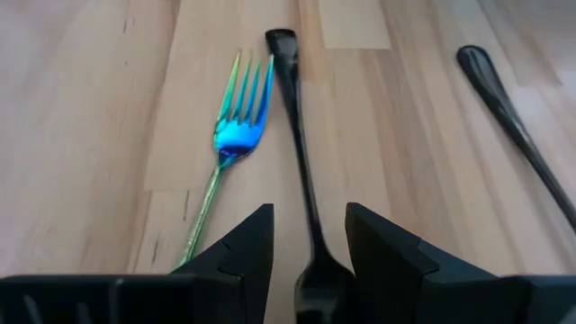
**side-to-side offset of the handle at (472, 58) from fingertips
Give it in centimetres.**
right: 10.3 cm

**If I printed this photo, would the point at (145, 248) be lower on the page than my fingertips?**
yes

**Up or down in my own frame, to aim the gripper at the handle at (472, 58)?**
up

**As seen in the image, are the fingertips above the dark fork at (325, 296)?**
yes

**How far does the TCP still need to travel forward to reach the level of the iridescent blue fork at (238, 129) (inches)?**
1.8 in

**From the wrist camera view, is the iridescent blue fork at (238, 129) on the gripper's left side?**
yes

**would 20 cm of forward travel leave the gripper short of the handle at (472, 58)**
no

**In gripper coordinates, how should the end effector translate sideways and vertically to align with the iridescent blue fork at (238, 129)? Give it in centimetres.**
left: 3.4 cm, then up: 2.1 cm

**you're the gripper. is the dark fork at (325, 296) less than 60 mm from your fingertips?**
yes

